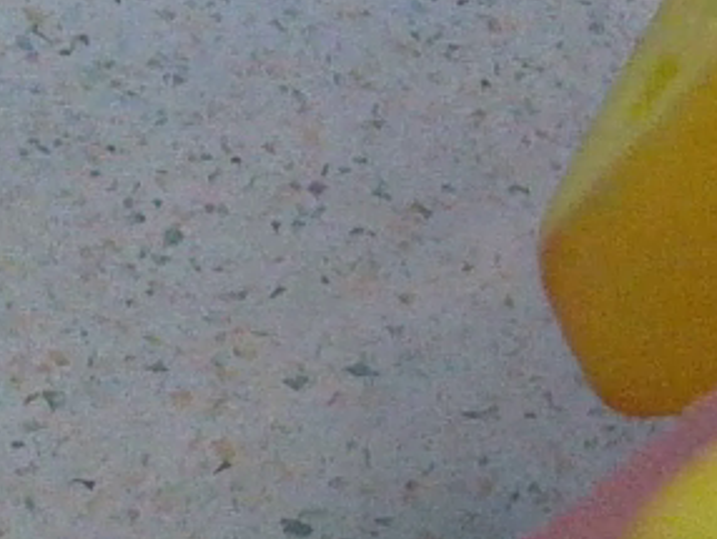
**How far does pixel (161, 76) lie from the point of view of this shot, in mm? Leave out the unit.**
202

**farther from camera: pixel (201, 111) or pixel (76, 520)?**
pixel (201, 111)

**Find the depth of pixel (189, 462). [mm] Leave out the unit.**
165

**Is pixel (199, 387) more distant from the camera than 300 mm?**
nope

